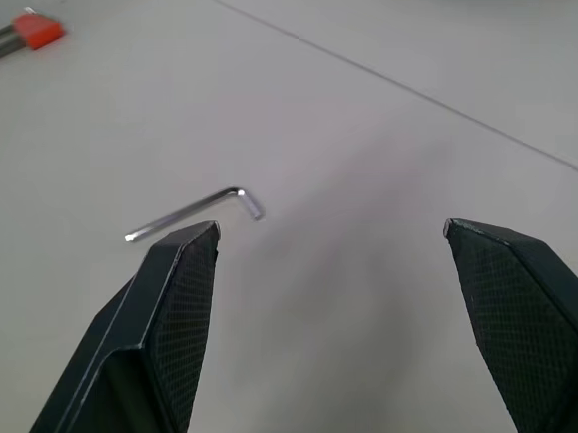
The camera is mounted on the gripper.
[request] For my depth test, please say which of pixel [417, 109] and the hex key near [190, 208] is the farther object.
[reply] Pixel [417, 109].
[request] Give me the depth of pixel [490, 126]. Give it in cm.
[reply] Roughly 25.7 cm.
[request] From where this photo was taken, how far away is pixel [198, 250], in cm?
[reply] Roughly 8.1 cm.
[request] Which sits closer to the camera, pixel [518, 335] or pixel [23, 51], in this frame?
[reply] Pixel [518, 335].
